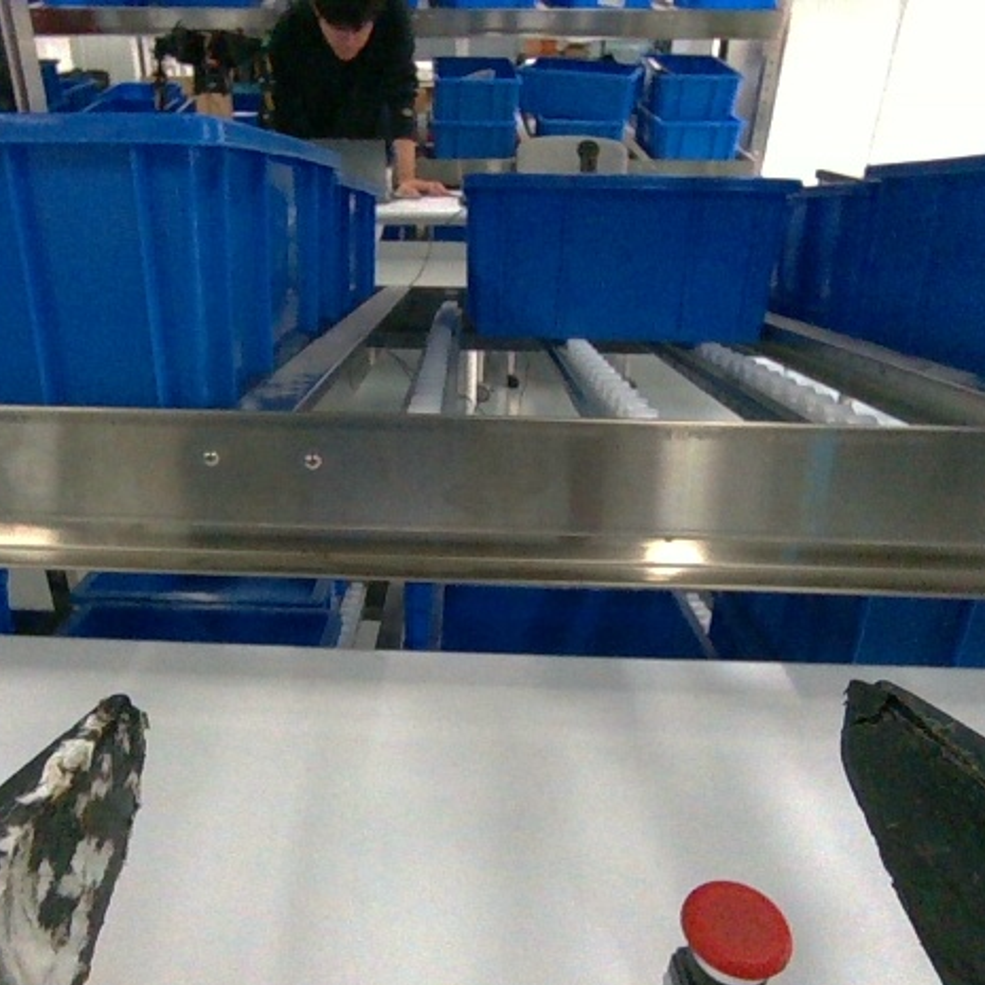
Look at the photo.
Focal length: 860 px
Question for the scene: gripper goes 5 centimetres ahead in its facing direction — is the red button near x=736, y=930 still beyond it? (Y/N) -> Y
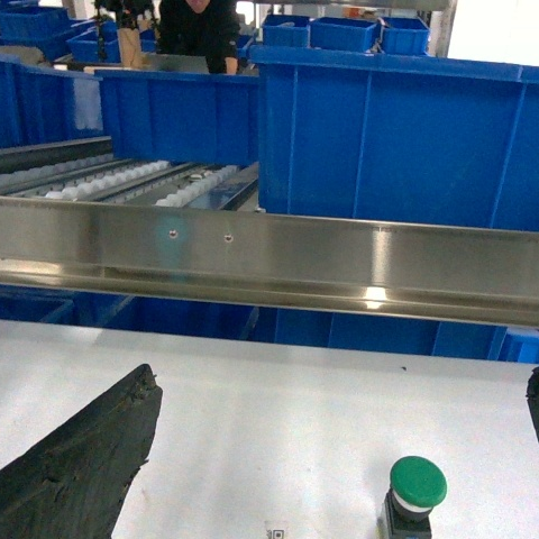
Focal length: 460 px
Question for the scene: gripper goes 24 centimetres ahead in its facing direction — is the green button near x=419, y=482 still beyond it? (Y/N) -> N
